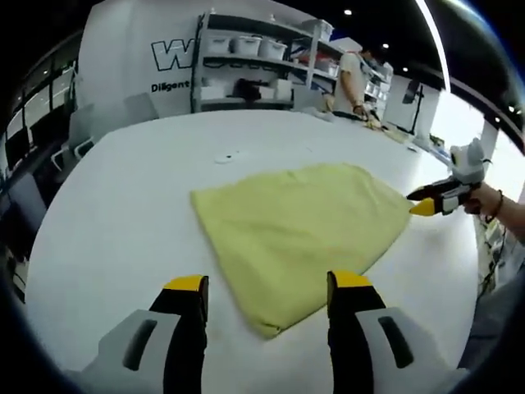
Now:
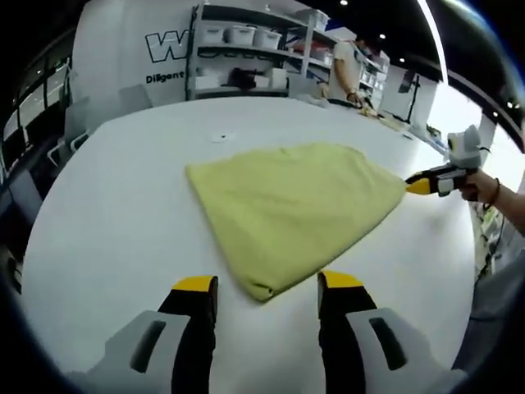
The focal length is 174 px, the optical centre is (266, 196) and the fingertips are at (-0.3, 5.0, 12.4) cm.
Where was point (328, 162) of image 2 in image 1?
[335, 185]
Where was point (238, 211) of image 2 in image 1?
[245, 244]
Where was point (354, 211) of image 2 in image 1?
[361, 238]
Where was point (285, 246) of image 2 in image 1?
[293, 282]
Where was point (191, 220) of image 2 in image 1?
[197, 252]
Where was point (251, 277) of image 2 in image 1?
[260, 316]
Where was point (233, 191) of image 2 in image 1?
[240, 221]
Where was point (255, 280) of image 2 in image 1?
[264, 320]
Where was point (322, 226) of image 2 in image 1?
[329, 258]
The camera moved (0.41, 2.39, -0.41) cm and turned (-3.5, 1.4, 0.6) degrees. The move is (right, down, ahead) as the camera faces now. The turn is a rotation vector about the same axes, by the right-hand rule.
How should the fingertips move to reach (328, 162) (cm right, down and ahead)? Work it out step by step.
Same point in image 1: (335, 185)
Lens distortion: too large to triangulate
Depth ≈ 31.4 cm
Right of the camera ≈ 11.8 cm
Down from the camera ≈ -6.6 cm
From the fingertips = (right, down, depth) - fingertips = (11.8, -6.6, 31.4) - (-0.3, 5.0, 12.4) = (12.1, -11.6, 19.0) cm
Would closing now pinch that exact spot? no
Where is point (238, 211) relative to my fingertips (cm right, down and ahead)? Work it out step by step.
Same point in image 1: (245, 244)
Lens distortion: small
With the camera's turn undone = (245, 244) rotated by (3.5, -1.4, -0.6) degrees = (241, 233)
Shift in y = 233 - 211 = 22 px
Pixels from centre = 233 - 196 = 37 px
Depth = (focal length * move down - pixels from centre * move ahead) / shift = (174 * 2.39 - 37 * (-0.41)) / 22 = (415.86 - (-15.17)) / 22 = 431.03 / 22 = 19.6 cm
Right of the camera = (x - centre x) * depth / focal length = (238 - 266) * 19.6 / 174 = -3.2 cm
Down from the camera = (y - centre y) * depth / focal length = (211 - 196) * 19.6 / 174 = 1.7 cm
From the fingertips = (right, down, depth) - fingertips = (-3.2, 1.7, 19.6) - (-0.3, 5.0, 12.4) = (-2.9, -3.3, 7.2) cm
Would closing now pinch that exact spot? no
